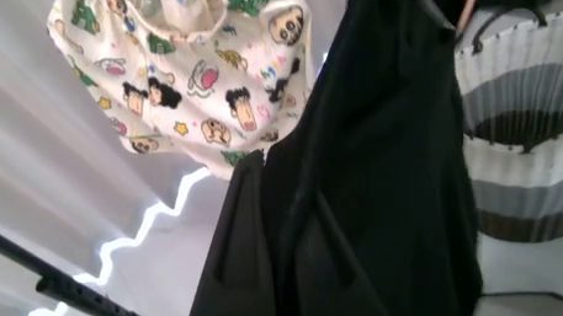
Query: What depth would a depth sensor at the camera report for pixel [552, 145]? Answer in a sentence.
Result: In camera coordinates, pixel [552, 145] has a depth of 76.9cm.
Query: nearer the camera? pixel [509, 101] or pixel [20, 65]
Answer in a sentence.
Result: Of pixel [509, 101] and pixel [20, 65], the shallower in depth is pixel [20, 65].
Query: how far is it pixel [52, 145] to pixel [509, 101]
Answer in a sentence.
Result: The vector from pixel [52, 145] to pixel [509, 101] has a length of 126.9cm.
